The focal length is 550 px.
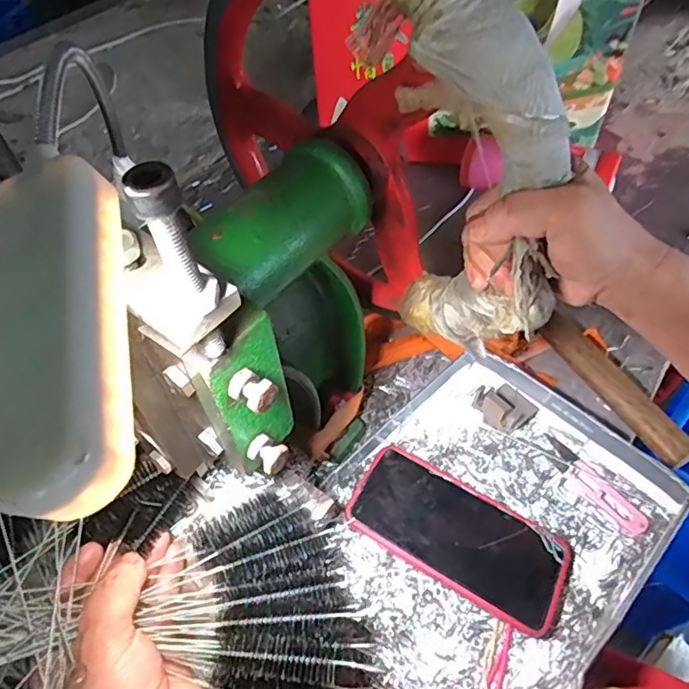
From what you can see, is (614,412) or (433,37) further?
(614,412)

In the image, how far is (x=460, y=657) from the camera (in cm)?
37.8

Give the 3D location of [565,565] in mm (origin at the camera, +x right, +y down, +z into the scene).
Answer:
(163, 162, 402)

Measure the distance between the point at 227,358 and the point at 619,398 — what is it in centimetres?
38.9

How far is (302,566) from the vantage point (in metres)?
0.321

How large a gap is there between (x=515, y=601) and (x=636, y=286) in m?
0.234

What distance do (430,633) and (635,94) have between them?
2.714 feet

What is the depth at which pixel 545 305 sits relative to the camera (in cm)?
30.8

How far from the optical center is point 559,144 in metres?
0.263

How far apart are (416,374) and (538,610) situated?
22.6cm

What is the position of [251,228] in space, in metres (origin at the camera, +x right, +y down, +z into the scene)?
(-0.048, -0.060, 0.282)

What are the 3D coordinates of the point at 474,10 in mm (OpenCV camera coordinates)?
(57, -146, 238)

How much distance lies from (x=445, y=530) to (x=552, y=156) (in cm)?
27.4

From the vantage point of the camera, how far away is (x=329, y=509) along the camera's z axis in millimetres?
373

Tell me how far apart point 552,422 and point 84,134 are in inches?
30.26

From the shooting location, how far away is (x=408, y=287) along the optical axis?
402mm

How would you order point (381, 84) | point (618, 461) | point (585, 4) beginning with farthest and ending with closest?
point (585, 4) → point (618, 461) → point (381, 84)

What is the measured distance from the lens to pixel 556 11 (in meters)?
0.557

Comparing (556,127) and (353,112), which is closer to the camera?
(556,127)

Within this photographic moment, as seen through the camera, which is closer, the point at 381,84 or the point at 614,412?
the point at 381,84

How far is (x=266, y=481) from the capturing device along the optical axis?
0.386 meters

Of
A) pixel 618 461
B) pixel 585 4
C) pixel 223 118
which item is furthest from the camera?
pixel 585 4

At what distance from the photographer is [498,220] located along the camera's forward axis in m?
0.283
